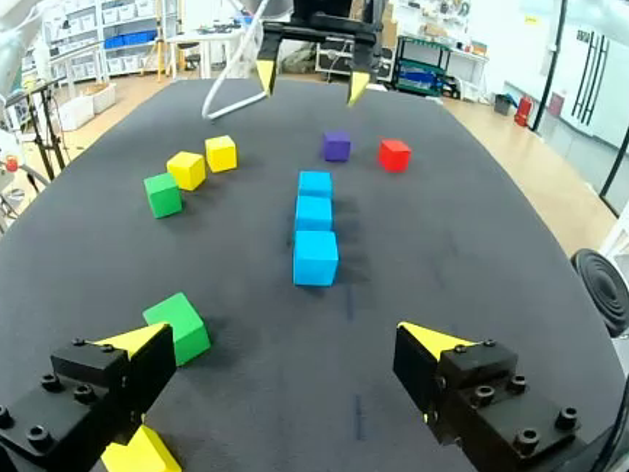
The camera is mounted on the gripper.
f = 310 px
From point 433,18 to the green cube at pixel 179,324 it is 498.9 cm.
The green cube at pixel 179,324 and point 350,170 differ in depth, and the closer of them is the green cube at pixel 179,324.
The distance from the camera to point 143,71 is 353.7 cm.
The nearer to the camera, of point 451,334 and point 433,18, is point 451,334.
Of point 121,90 and point 250,397, the more distant from the viewpoint is point 121,90.
Point 532,372 is at a depth of 18.3 cm.
